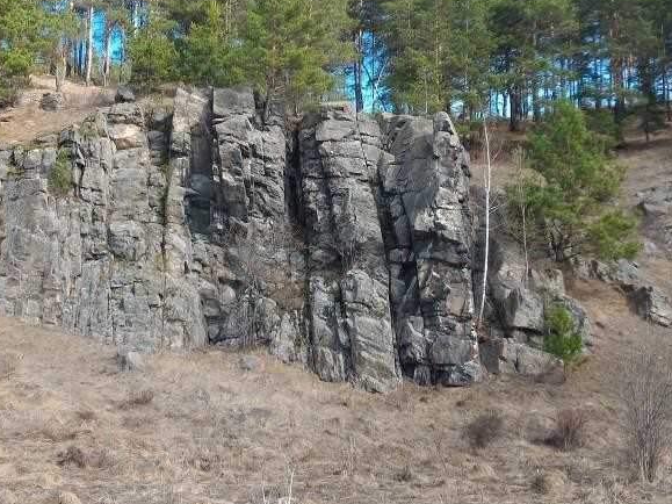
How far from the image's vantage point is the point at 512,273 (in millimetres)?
26917

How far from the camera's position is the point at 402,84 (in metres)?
37.7

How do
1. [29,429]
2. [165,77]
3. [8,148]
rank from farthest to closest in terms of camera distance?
1. [165,77]
2. [8,148]
3. [29,429]

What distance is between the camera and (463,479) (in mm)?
16785

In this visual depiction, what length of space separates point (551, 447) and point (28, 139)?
25.0m

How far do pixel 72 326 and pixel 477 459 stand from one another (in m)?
15.1

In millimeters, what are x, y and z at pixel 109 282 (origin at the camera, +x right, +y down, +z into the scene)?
(-9190, 1255, 23454)

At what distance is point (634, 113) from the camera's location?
50146 millimetres

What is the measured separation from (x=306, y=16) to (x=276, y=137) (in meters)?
7.77

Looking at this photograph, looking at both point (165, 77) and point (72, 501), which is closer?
point (72, 501)

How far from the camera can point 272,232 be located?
26.4 metres

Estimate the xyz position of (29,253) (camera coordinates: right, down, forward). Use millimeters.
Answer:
(-12206, 86, 22627)

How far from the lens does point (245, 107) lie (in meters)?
27.5

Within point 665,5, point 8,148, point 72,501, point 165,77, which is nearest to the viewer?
point 72,501

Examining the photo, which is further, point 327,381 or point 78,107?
point 78,107

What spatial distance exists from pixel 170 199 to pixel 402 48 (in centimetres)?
2239

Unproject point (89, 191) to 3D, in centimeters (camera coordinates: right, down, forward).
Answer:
(-1062, -262, 2469)

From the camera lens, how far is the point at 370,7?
4655 cm

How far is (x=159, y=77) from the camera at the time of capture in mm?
31352

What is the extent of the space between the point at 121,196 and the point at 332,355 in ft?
37.3

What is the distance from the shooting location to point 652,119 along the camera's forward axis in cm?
4975

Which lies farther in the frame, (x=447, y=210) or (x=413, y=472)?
(x=447, y=210)

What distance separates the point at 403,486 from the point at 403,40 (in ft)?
98.5
